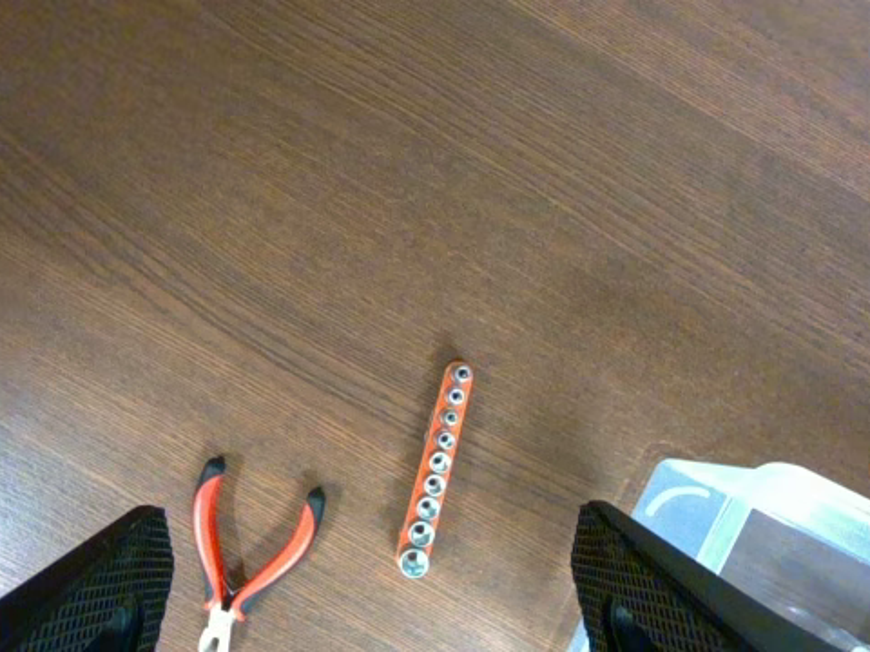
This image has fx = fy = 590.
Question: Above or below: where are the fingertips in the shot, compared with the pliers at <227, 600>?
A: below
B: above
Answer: B

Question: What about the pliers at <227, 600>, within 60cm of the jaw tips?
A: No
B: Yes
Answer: B

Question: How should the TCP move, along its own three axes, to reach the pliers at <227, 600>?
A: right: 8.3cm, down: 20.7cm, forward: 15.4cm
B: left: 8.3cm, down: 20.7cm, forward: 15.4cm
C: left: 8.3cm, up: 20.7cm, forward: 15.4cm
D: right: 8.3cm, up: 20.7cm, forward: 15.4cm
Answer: B

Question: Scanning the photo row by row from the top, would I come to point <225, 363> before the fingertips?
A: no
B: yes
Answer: B

